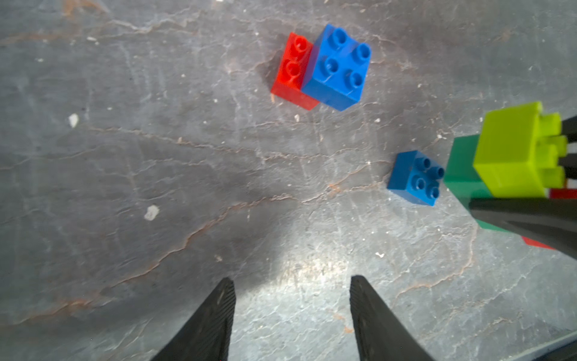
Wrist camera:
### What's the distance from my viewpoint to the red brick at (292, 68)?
Close to 12.3 centimeters.

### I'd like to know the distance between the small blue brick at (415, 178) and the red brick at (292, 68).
That's roughly 11.9 centimeters.

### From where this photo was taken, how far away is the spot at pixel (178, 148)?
12.1 centimeters, roughly.

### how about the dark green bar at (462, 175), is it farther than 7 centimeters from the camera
Yes.

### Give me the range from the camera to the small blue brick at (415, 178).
That's 15.5 centimeters.

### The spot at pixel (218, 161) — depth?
About 12.8 centimeters from the camera.

